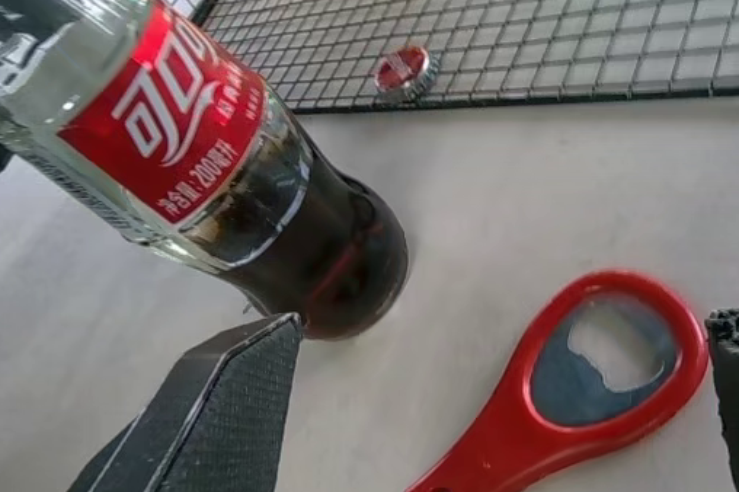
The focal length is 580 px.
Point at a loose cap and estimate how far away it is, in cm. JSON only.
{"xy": [405, 70], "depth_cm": 23.9}
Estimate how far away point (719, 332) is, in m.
0.093
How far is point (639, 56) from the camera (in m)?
0.190
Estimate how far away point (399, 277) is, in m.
0.196
